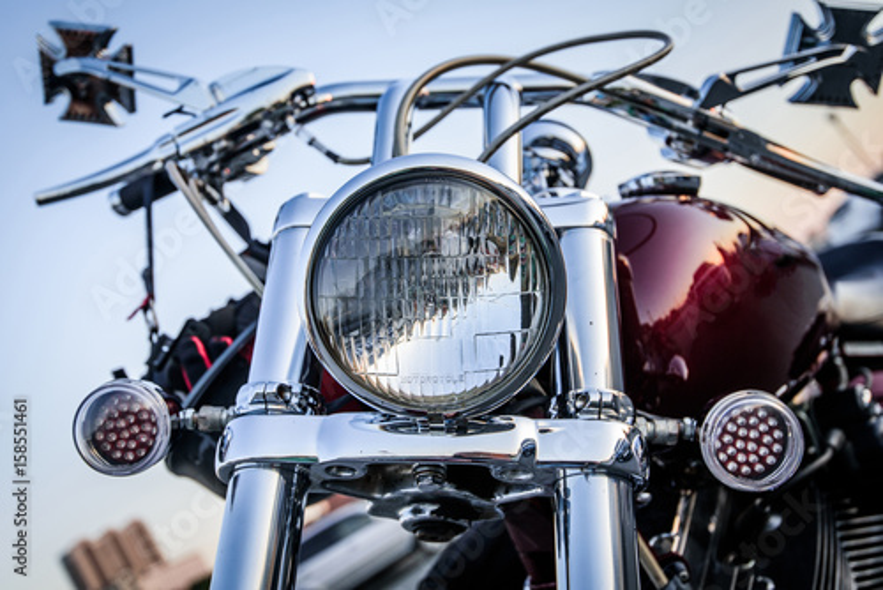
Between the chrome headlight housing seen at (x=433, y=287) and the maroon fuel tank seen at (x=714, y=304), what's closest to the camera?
The chrome headlight housing.
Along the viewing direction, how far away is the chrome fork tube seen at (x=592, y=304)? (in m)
About 1.11m.
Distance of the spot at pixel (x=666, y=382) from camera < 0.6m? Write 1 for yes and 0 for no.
0
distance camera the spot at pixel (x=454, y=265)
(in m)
About 1.02m.
